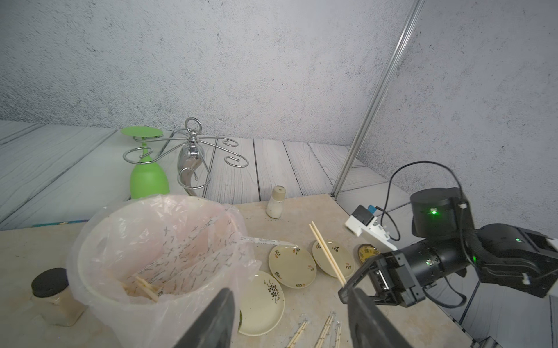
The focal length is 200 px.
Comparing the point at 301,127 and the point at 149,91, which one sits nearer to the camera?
the point at 149,91

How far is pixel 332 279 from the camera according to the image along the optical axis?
600 mm

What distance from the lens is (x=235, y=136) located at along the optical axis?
64.3 cm

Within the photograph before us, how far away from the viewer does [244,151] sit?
68.8 cm

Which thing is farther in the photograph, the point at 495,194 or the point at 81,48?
the point at 495,194

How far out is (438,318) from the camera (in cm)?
59.3

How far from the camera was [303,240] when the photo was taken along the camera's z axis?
0.695 metres

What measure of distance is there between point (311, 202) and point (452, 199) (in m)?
0.652

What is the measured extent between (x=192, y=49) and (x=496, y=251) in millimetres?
661

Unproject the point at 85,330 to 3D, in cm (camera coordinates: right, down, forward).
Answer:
(-37.2, 25.2, 35.9)

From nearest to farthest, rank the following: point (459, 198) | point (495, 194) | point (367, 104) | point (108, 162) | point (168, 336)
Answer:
point (168, 336) < point (459, 198) < point (108, 162) < point (495, 194) < point (367, 104)

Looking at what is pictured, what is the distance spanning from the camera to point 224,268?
0.877 feet

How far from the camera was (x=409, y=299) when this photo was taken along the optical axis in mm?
256

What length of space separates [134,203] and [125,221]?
0.028 metres

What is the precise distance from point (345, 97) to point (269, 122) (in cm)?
33.3

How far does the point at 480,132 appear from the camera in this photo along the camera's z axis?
58.5 centimetres

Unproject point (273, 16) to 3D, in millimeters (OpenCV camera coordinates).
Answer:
(-32, -408, 505)
